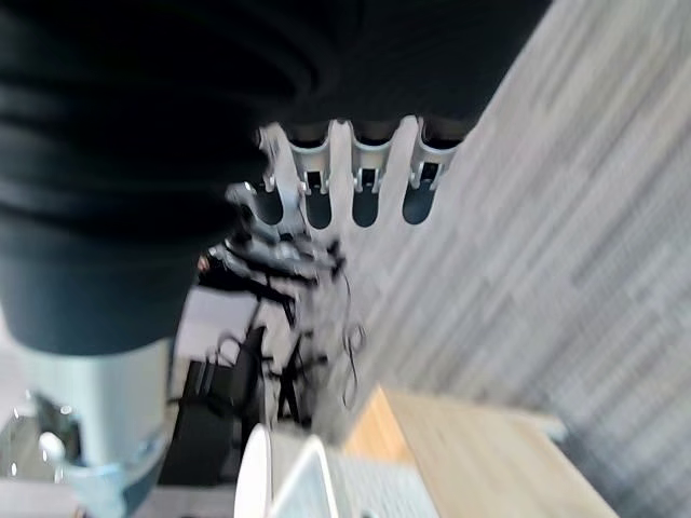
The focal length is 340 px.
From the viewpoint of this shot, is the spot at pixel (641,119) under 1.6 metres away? yes
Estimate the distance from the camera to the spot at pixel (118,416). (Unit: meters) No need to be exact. 0.08 metres
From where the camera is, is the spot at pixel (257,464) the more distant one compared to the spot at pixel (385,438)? yes
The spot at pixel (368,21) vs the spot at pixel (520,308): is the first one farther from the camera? no
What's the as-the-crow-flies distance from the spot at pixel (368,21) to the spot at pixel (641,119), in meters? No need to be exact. 1.04 metres
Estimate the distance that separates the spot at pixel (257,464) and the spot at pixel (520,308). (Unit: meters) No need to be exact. 0.92 metres
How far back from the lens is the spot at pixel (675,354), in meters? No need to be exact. 0.62 metres
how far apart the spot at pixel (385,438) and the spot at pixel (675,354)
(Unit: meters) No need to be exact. 0.58 metres
